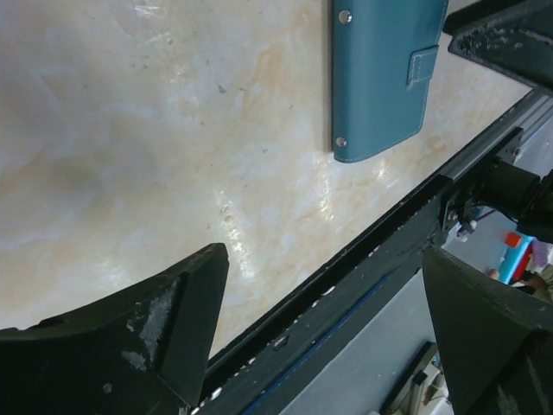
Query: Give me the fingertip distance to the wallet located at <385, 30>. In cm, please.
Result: 13.4 cm
